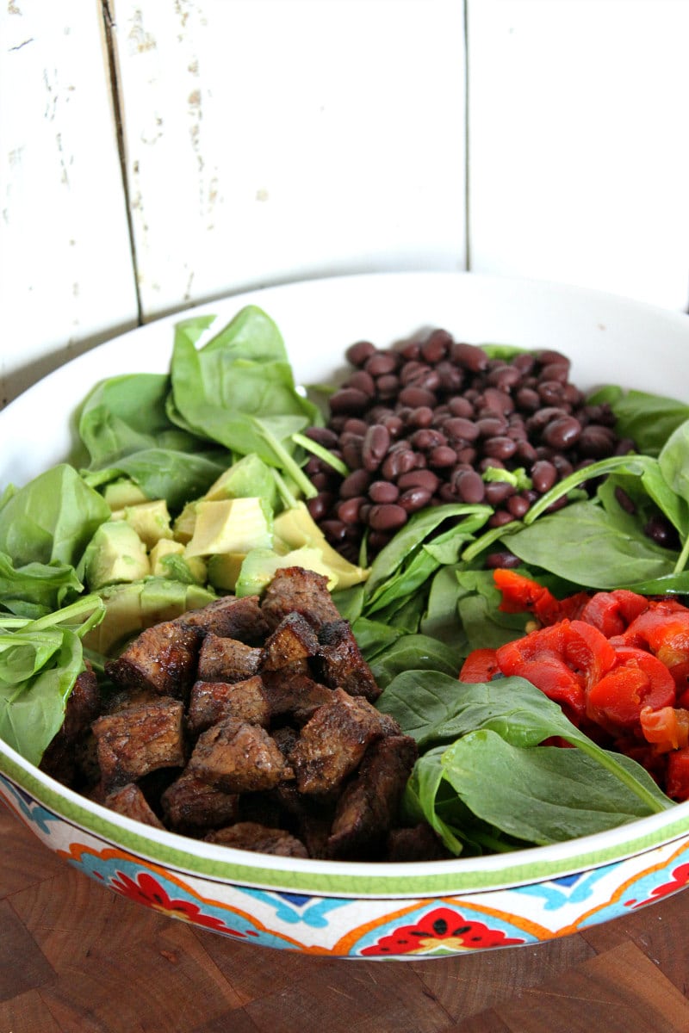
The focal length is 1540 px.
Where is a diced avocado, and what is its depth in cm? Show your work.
Location: (141, 609)
Opposite edges: (83, 636), (198, 584)
Span in the image = √((198 - 83)² + (636 - 584)²) = 126 px
Real span ≈ 4.0 cm
Distance = focal length × real span / span in the image = 1540 × 4.0 / 126 = 48.9 cm
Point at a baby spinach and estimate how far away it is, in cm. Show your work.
Location: (511, 761)
Opposite edges: (378, 706), (663, 809)
Span in the image = √((663 - 378)² + (809 - 706)²) = 303 px
Real span ≈ 7.9 cm
Distance = focal length × real span / span in the image = 1540 × 7.9 / 303 = 40.2 cm
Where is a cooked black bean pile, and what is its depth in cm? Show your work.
Location: (449, 435)
Opposite edges: (306, 469), (606, 407)
Span in the image = √((606 - 306)² + (469 - 407)²) = 306 px
Real span ≈ 11.2 cm
Distance = focal length × real span / span in the image = 1540 × 11.2 / 306 = 56.4 cm
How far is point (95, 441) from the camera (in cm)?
54.9
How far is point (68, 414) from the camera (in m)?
0.553
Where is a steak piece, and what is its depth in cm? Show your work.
Location: (72, 729)
Opposite edges: (56, 778), (93, 671)
Span in the image = √((93 - 56)² + (778 - 671)²) = 113 px
Real span ≈ 3.2 cm
Distance = focal length × real span / span in the image = 1540 × 3.2 / 113 = 43.6 cm
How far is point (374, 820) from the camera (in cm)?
39.9
